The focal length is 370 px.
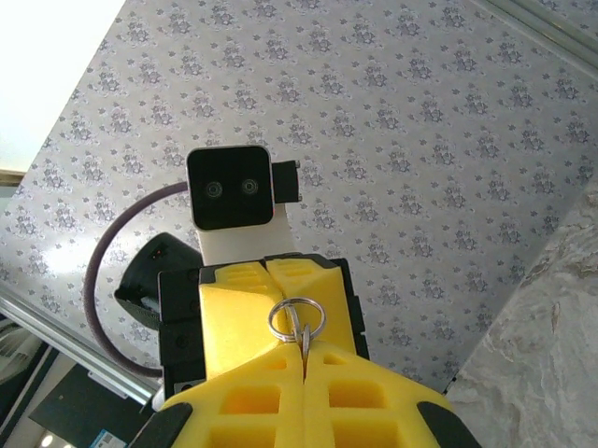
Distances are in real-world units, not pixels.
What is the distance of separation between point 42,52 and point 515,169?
106.5 cm

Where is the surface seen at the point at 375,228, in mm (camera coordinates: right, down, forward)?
(149, 8, 729)

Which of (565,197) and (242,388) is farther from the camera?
(565,197)

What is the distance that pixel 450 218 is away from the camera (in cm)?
72.1

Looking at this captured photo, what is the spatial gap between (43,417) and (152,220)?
1.692 feet

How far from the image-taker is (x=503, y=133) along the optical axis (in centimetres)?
70.9

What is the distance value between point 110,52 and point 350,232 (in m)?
0.614

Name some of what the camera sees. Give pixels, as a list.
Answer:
- key (300,342)

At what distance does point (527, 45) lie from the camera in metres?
0.700

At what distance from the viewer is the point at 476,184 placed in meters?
0.716

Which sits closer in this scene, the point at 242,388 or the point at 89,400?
the point at 242,388

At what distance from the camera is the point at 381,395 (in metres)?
0.069

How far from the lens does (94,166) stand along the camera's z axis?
75.2cm

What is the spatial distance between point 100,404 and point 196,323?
0.853m

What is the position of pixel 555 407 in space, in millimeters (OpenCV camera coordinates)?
(312, 224, 442)

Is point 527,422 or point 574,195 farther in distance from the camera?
point 574,195

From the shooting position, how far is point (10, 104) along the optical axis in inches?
34.15

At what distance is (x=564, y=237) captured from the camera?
0.607m
